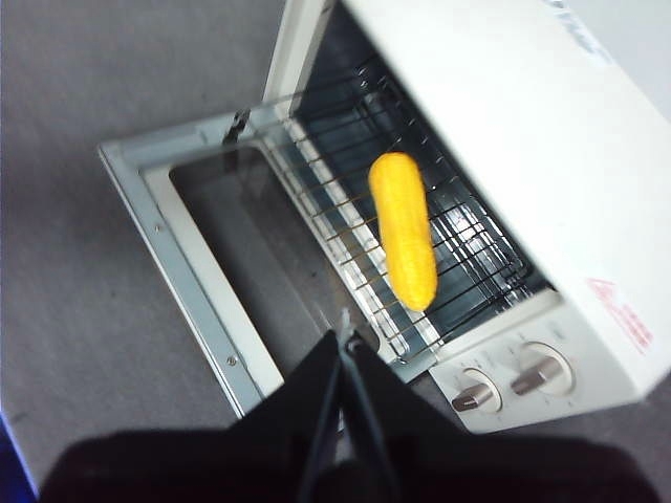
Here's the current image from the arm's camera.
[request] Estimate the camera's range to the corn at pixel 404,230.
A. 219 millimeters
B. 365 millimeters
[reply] B.
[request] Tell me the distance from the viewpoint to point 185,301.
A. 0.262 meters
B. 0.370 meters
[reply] B.
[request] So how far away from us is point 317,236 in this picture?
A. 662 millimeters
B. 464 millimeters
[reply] B.
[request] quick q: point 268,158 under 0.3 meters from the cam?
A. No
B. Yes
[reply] A.
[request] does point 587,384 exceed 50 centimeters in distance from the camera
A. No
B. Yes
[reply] A.
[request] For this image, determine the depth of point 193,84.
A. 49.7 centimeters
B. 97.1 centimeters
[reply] A.
